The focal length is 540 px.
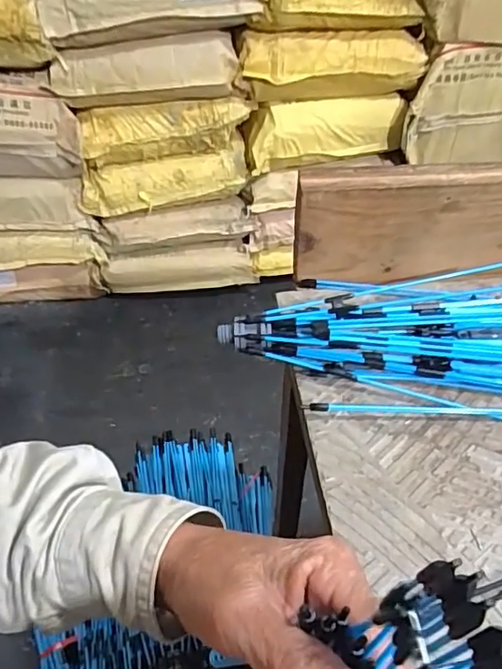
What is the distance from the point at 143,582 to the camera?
0.745 feet

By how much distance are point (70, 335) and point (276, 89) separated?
793 mm

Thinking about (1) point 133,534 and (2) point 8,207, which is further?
(2) point 8,207

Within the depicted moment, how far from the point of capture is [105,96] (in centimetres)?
123.5

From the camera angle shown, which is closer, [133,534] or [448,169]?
[133,534]

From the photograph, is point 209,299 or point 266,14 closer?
point 266,14

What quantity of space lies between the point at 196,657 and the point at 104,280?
106.0 centimetres

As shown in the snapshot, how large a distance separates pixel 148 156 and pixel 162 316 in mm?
434

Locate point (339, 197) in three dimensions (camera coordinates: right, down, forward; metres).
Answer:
(0.063, -0.097, 0.389)

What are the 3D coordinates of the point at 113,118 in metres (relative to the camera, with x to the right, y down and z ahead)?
(-0.308, -0.483, 1.266)

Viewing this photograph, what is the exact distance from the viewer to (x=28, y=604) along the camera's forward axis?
255 mm

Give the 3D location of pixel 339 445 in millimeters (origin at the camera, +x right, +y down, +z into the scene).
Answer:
(58, 72, 343)

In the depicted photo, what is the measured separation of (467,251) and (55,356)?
118.4 centimetres

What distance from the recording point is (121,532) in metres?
0.242

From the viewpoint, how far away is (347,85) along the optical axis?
49.63 inches

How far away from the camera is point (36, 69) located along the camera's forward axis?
1156mm

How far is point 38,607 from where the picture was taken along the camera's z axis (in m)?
0.254

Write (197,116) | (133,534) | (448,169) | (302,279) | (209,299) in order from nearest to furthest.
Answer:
(133,534)
(448,169)
(302,279)
(197,116)
(209,299)

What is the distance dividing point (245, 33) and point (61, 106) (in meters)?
0.422

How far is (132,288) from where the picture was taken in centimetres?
150.7

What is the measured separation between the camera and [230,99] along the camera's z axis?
1.255m

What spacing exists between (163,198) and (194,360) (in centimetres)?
40.8

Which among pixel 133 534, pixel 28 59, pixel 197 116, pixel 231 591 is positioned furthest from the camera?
pixel 197 116
